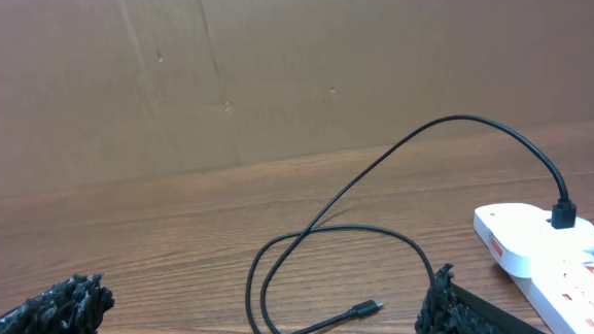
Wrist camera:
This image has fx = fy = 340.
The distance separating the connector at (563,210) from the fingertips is 28 cm.
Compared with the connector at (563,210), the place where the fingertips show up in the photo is lower.
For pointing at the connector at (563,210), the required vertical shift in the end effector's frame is down.
